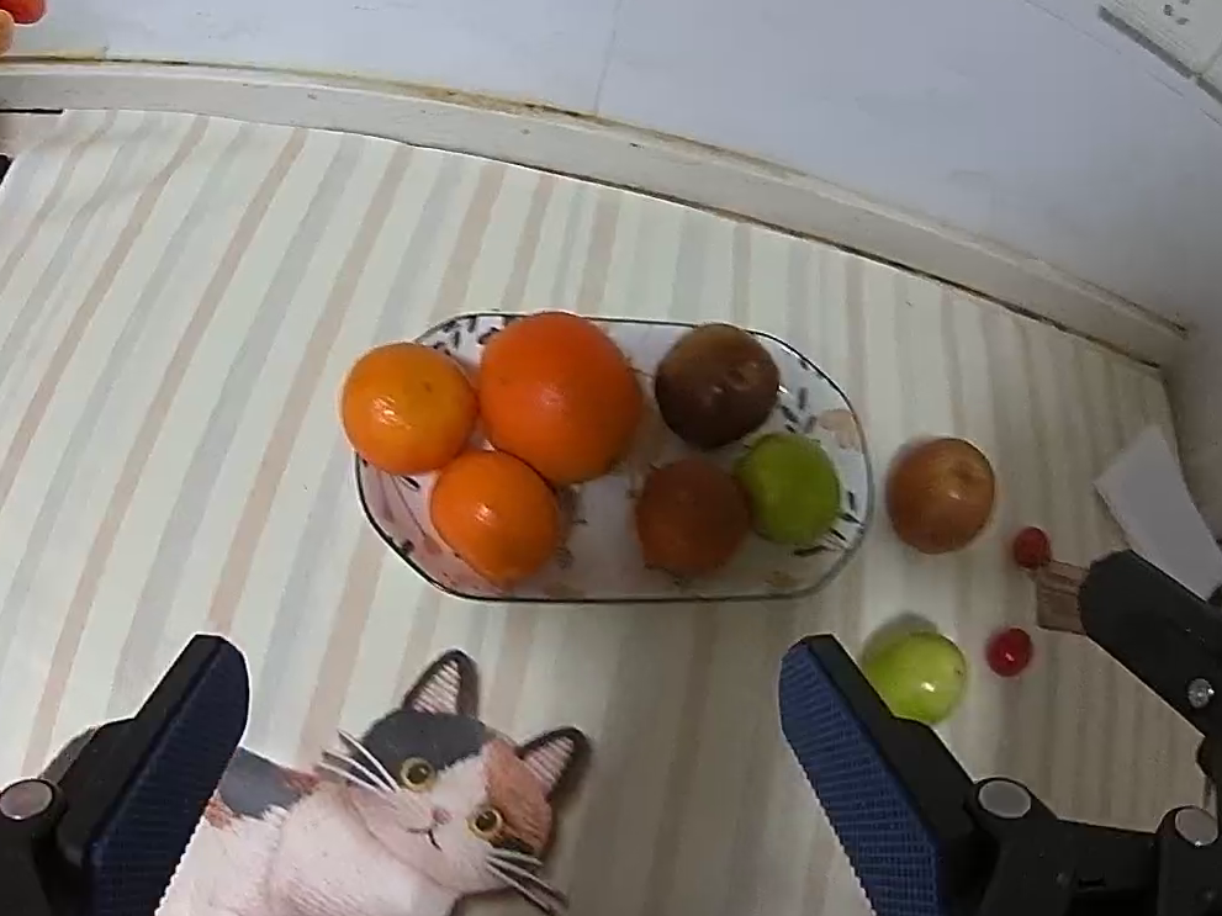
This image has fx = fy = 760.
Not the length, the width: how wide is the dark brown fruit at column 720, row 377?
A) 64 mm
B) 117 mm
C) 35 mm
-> A) 64 mm
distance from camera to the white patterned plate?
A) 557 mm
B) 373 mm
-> B) 373 mm
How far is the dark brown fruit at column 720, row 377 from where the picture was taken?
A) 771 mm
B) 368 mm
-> B) 368 mm
